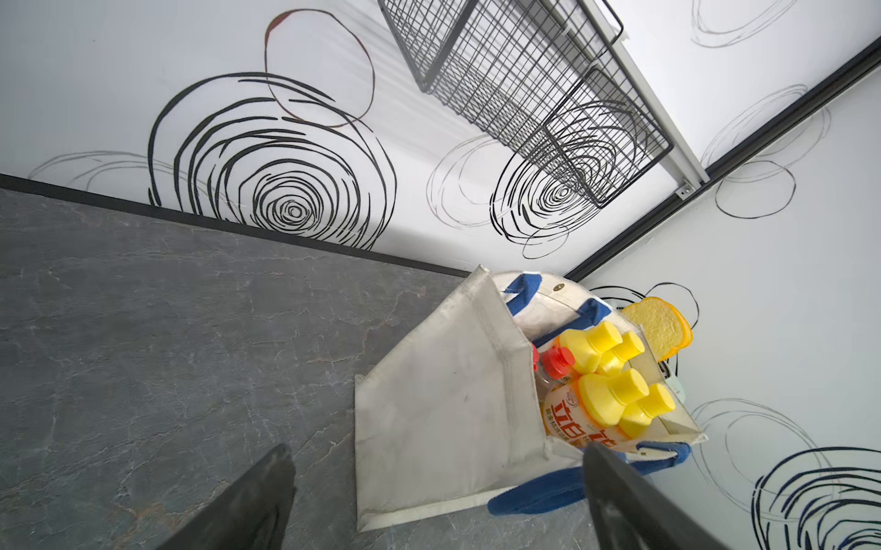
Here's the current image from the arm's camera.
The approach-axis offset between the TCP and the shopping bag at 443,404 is 139 millimetres.
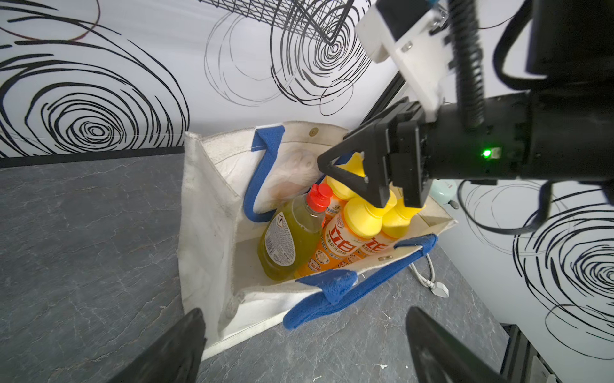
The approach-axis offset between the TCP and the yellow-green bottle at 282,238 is 198 millimetres.
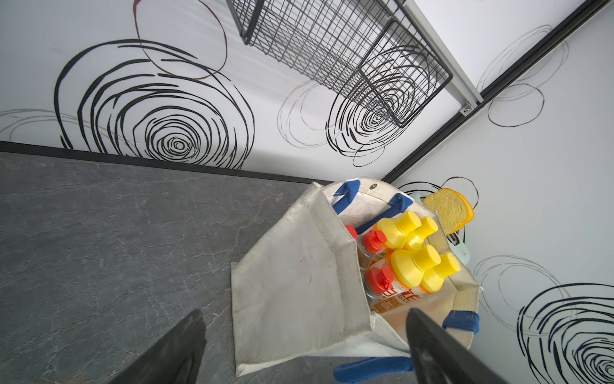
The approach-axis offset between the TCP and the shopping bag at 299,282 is 118 millimetres.
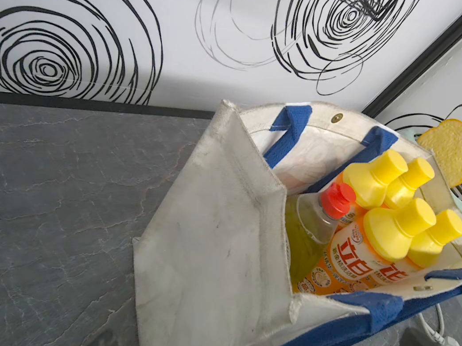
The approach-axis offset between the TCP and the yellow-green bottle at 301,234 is 190 millimetres.
